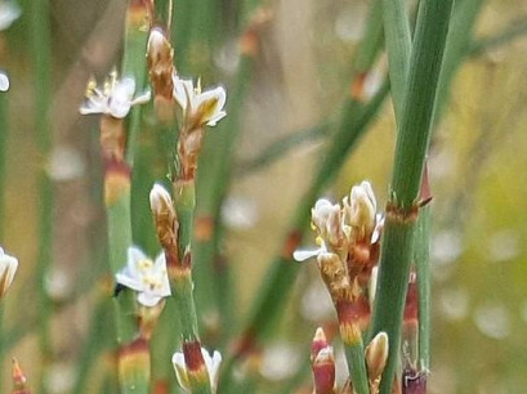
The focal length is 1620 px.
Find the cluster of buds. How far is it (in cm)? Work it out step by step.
Pixel: (347, 254)
Opposite edges: (348, 341), (351, 189)
Size in the image = sqrt((351 - 348)**2 + (341 - 189)**2) = 152 px
Real size ~ 1.0 cm
Distance from the camera = focal length * real size / size in the image = 1620 * 1.0 / 152 = 10.7 cm
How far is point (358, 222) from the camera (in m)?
0.11
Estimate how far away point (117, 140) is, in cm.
12.9
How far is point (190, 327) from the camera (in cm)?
11.0
